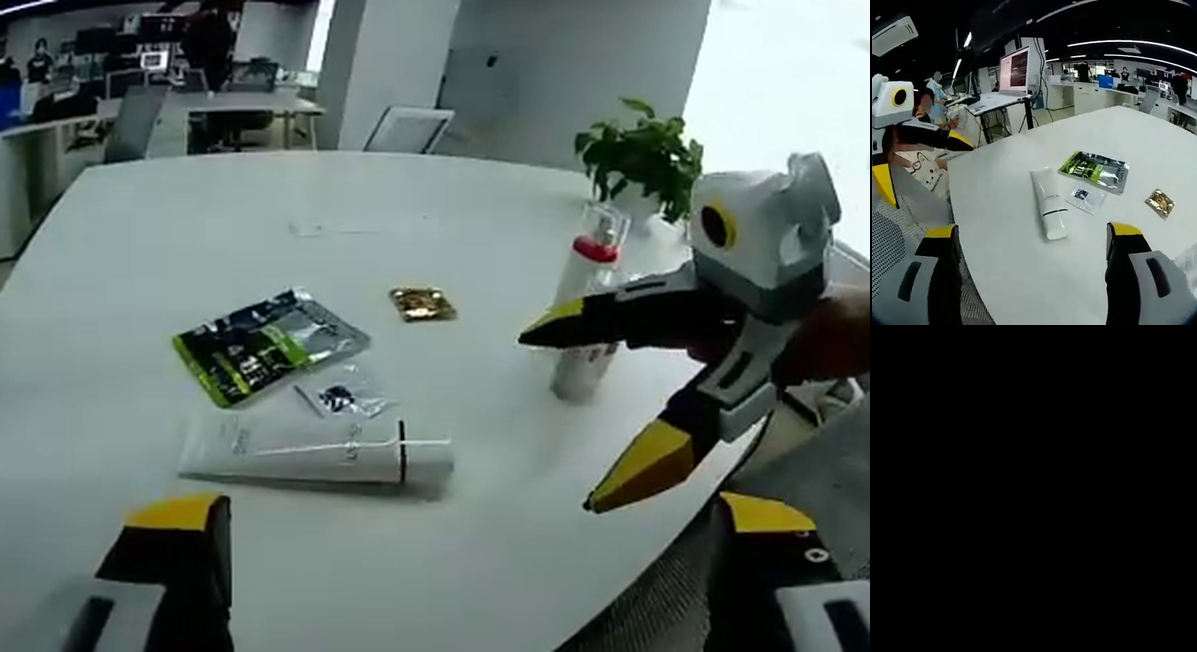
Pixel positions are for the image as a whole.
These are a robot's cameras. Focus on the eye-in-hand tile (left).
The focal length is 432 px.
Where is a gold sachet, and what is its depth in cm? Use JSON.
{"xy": [421, 305], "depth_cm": 48.3}
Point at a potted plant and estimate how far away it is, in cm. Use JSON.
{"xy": [638, 159], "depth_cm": 97.9}
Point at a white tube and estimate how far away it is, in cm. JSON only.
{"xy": [317, 456], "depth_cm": 25.1}
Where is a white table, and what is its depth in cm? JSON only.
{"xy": [196, 232], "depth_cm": 52.6}
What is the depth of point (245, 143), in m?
3.17
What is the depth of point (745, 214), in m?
0.17
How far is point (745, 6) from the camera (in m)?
1.74
